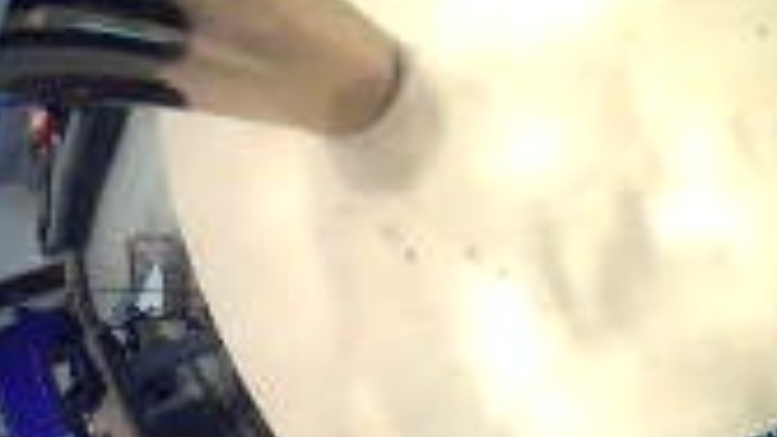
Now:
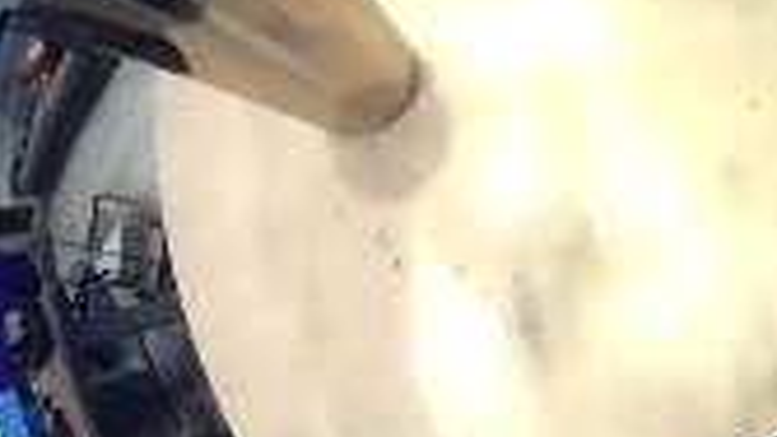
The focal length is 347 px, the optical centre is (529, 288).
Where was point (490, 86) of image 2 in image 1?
[476, 60]
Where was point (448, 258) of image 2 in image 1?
[459, 241]
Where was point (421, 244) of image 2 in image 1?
[430, 231]
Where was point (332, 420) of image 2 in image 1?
[371, 419]
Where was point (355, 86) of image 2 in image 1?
[342, 86]
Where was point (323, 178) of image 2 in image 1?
[328, 183]
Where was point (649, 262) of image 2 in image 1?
[671, 218]
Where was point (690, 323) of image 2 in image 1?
[726, 279]
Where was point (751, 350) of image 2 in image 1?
out of view
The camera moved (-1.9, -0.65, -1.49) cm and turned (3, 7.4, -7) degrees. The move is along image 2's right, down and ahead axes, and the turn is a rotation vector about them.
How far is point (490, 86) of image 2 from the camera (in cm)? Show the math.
Match in image 1: (476, 60)
Lens distortion: too large to triangulate
Estimated depth ≈ 25.5 cm
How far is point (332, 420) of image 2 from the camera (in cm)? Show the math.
Match in image 1: (371, 419)
Lens distortion: too large to triangulate
Estimated depth ≈ 30.6 cm
